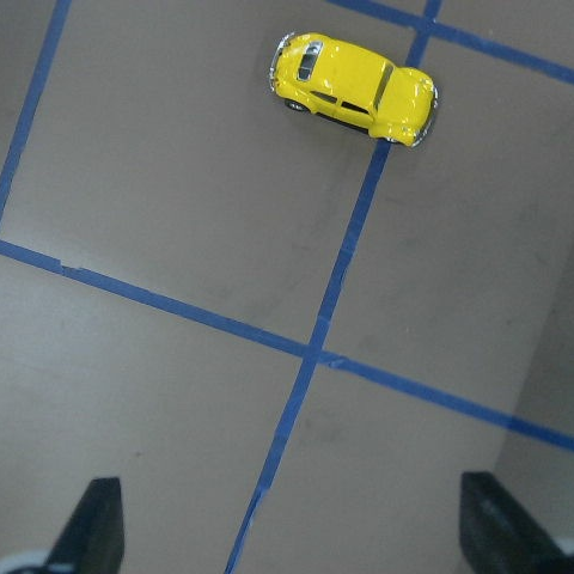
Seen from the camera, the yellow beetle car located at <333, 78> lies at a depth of 35.3 centimetres.
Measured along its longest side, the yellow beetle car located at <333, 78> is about 11.5 centimetres.
